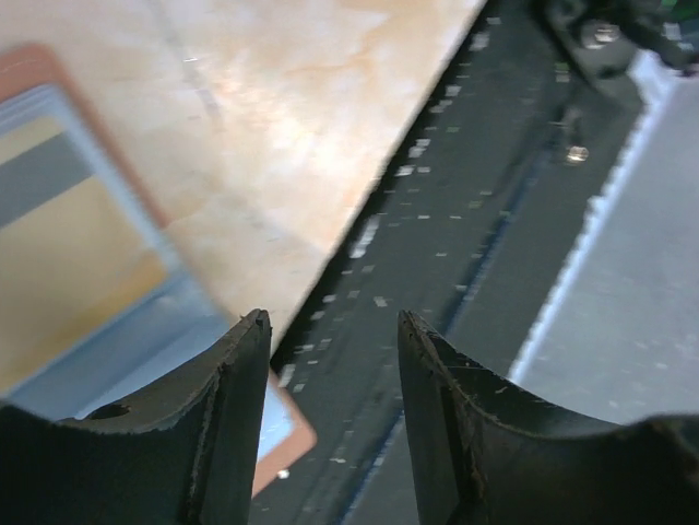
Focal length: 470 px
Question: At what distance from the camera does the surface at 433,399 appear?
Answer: 10.0 cm

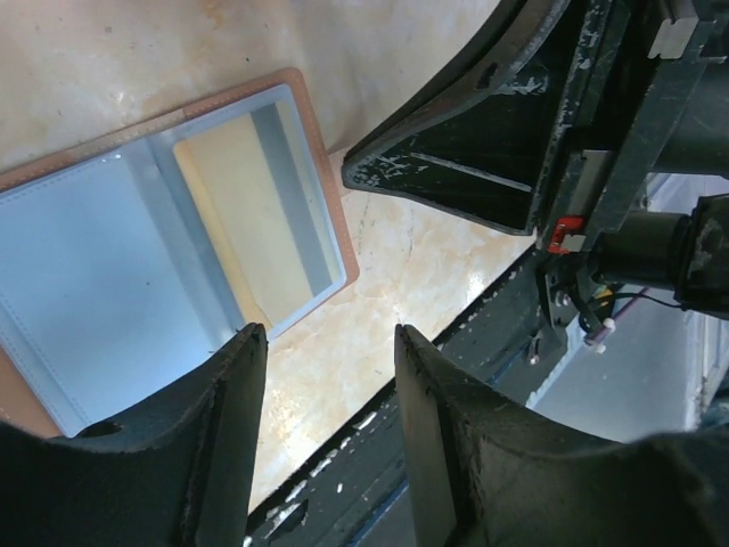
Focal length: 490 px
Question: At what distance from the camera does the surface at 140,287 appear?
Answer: 17.6 cm

